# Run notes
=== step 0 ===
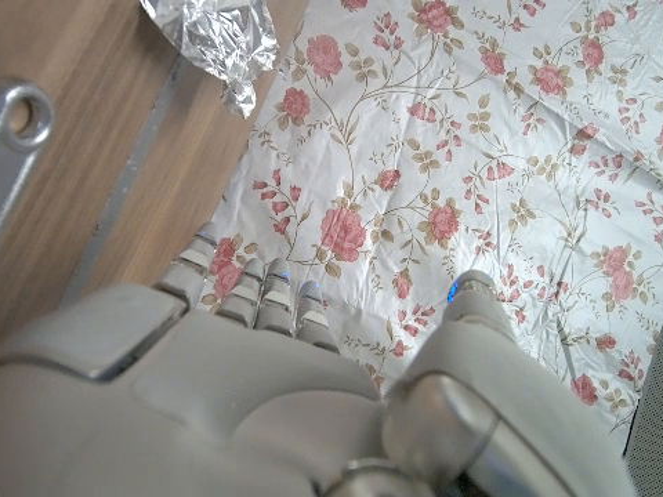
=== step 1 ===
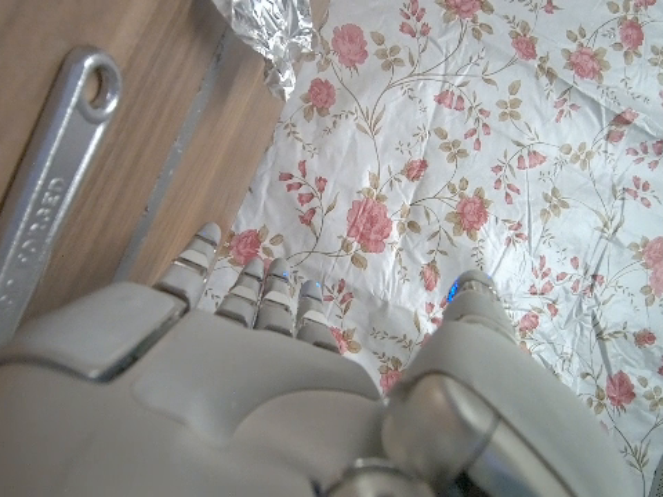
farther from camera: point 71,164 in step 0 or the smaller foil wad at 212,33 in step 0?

smaller foil wad at 212,33 in step 0

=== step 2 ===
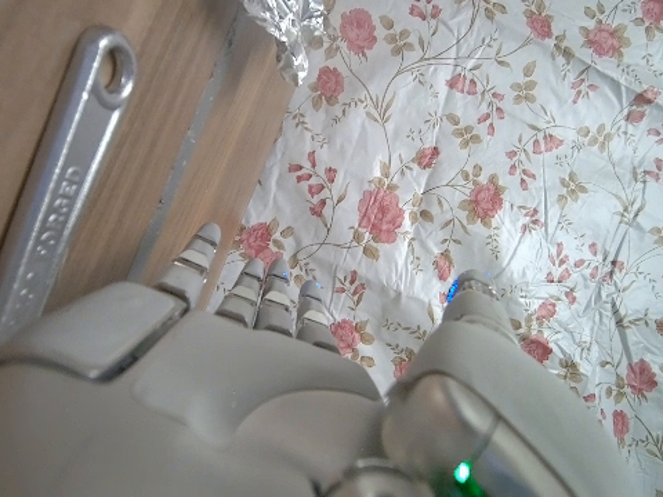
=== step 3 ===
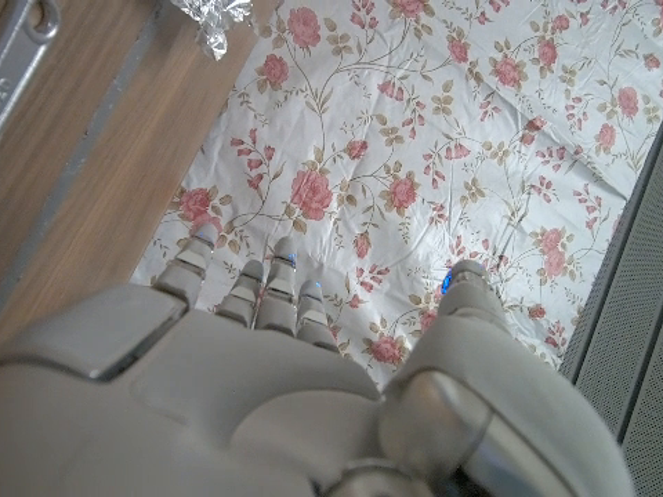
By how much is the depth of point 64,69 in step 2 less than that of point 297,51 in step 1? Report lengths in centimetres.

14.6

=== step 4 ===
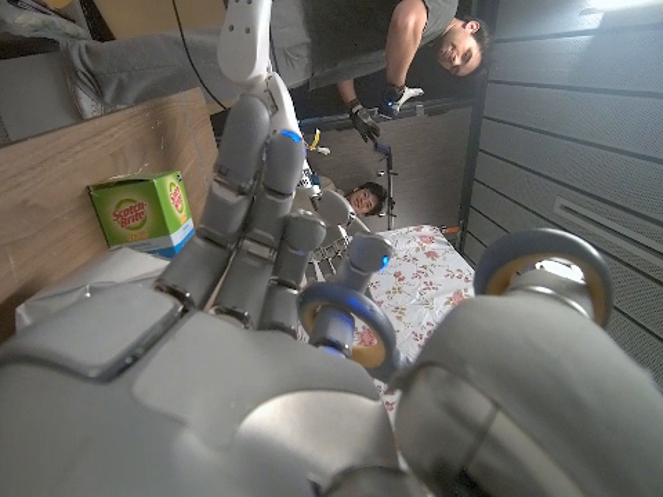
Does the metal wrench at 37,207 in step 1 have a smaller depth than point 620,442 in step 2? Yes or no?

yes

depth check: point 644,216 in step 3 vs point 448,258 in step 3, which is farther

point 644,216 in step 3

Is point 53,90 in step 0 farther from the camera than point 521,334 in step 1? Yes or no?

no

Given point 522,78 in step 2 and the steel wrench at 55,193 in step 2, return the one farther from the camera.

point 522,78 in step 2

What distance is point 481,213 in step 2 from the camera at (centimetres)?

53.4

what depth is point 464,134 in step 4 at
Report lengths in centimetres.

229.7

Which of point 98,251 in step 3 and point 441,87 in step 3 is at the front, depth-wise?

point 98,251 in step 3

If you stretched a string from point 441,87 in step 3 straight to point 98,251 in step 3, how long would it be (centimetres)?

64.6

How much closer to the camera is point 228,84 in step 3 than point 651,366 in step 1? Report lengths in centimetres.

12.1

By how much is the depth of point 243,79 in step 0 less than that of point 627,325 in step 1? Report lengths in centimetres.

37.6

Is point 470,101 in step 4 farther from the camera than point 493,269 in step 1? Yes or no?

yes

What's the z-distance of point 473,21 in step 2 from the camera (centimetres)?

54.0

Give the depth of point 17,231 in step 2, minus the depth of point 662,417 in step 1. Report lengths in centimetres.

-51.4

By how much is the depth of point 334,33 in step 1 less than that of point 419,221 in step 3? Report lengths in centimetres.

10.1

